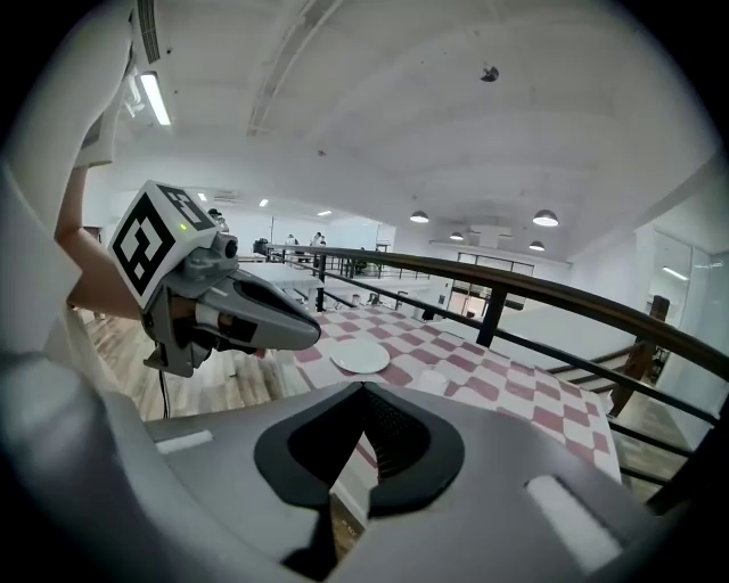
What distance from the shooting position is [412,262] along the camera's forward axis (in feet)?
2.60

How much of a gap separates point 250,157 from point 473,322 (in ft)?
13.56

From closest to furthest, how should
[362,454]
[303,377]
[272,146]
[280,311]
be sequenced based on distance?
[280,311]
[362,454]
[303,377]
[272,146]

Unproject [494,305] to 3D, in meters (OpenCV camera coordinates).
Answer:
(0.493, 0.040, 0.561)

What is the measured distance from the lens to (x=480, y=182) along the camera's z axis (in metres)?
3.21

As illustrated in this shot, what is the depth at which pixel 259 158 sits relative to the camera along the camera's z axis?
8.083 ft

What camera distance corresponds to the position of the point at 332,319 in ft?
2.13

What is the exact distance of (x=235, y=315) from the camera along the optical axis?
102 millimetres

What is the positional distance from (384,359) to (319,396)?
0.36m

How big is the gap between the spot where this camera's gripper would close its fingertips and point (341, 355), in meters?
0.33

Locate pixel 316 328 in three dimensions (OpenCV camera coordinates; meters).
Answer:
(-0.042, 0.029, 0.146)

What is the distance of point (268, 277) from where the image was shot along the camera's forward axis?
1.20 meters

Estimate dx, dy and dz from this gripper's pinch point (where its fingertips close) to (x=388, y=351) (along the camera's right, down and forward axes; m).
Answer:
(0.076, 0.107, 0.368)

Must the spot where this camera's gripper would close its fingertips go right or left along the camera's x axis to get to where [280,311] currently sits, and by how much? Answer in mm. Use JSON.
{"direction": "left", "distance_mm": 63}

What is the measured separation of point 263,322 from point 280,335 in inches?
0.62

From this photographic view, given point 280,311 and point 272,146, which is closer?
point 280,311

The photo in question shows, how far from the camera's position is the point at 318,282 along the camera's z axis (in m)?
1.37

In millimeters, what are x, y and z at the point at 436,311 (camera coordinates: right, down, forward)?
(336, 76, 766)

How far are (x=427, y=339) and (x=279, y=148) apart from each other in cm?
405.9

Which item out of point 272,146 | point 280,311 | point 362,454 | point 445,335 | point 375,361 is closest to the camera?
point 280,311

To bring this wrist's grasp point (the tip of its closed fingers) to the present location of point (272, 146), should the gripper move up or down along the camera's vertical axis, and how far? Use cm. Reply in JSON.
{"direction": "up", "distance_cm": 291.8}

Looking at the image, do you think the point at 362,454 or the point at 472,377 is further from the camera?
the point at 472,377

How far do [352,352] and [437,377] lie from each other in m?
0.23

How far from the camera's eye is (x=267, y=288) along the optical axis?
172 millimetres

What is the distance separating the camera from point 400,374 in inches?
14.96

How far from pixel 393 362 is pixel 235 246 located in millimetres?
410

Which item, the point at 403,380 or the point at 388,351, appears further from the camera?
the point at 388,351
